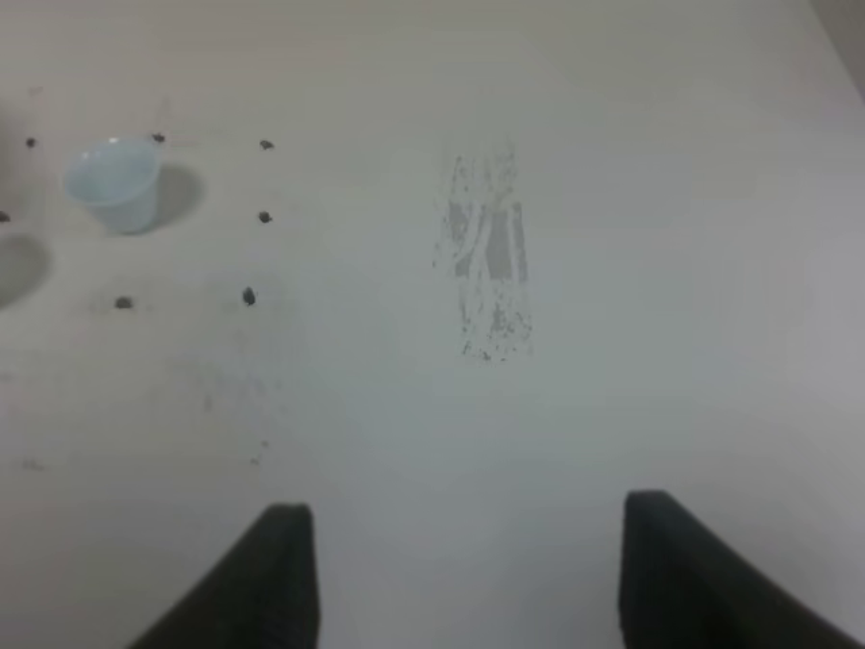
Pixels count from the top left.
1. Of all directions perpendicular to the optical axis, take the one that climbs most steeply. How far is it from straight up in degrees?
52 degrees
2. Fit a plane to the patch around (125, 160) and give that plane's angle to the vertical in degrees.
43 degrees
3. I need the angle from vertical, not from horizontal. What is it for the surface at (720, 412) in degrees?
90 degrees
